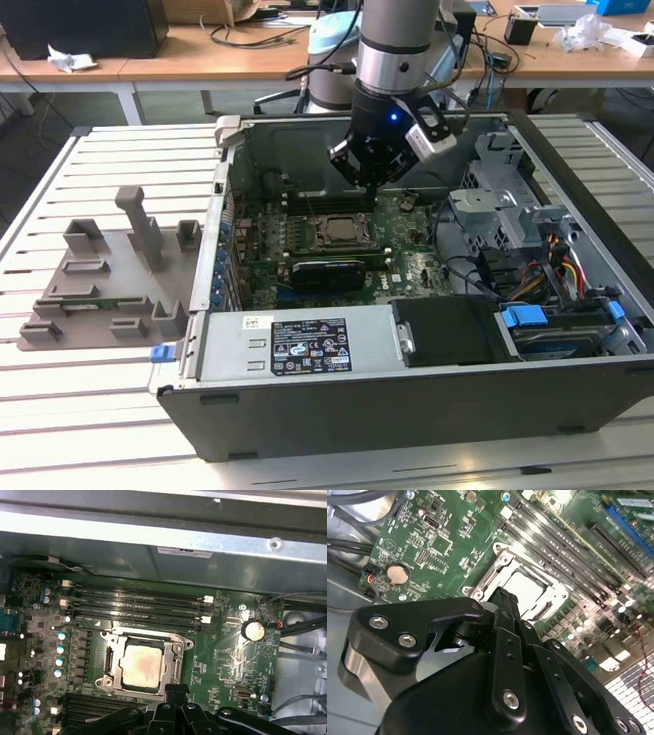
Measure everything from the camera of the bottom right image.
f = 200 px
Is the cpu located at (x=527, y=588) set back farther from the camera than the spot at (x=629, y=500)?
yes
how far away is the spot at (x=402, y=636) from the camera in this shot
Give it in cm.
around 7.2 centimeters
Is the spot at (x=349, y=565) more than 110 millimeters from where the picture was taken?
yes
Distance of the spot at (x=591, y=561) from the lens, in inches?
around 8.3 inches
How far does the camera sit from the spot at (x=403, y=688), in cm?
around 6.7 centimeters
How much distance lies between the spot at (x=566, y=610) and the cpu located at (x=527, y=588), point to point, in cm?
around 6.2 centimeters
